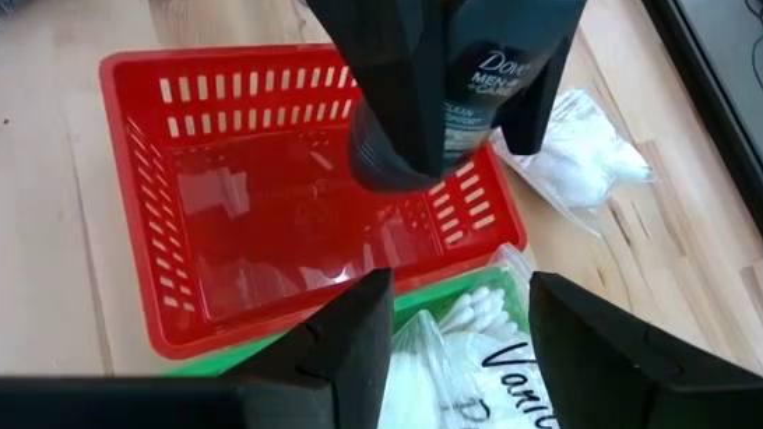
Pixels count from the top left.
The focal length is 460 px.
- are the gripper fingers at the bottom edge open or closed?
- open, with a gap between them
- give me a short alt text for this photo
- a robot gripper holds a dark dove bottle above a red basket on a wooden table.
- How much up-down offset separates the red basket @ 139,206 from the TCP's approach line in the tool frame? I need it in inches. Return JSON. Positive means up.
- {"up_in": 0.1}
- Verify: TCP axis passes within 0.8 inches of the dark Dove bottle @ 467,94. Return JSON.
- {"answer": false}
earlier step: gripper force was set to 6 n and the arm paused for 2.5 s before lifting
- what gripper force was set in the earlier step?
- the gripper force was set to 6 n.
- Depth to the red basket @ 139,206, please. I need it in inches. Return JSON.
- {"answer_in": 6.0}
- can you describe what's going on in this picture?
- a black gripper at the top is holding a dark dove men+care bottle over an empty red plastic basket on a light wooden surface. below it is a green container with clear plastic bags, one showing white cotton swabs and one with black handwriting, and another clear bag with something white in it sits off to the right. a second pair of black gripper fingers reaches in from the bottom edge.
- How far is the red basket @ 139,206 laterally from where the fingertips are? I need it in inches. Return JSON. Count right as positive.
- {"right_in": -4.1}
